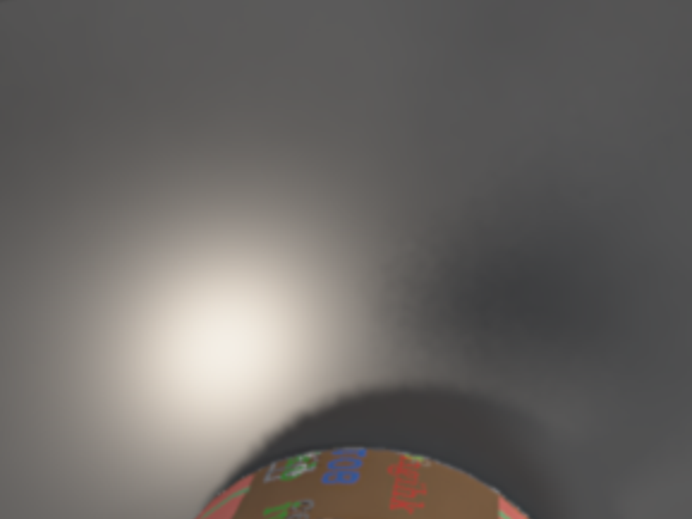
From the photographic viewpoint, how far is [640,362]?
0.156 m

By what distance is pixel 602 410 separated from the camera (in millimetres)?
159

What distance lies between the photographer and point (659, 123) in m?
0.145

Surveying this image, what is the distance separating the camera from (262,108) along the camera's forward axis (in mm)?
156

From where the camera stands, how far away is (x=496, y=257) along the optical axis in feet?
0.510

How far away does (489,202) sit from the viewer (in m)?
0.153

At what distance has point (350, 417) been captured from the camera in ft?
0.550
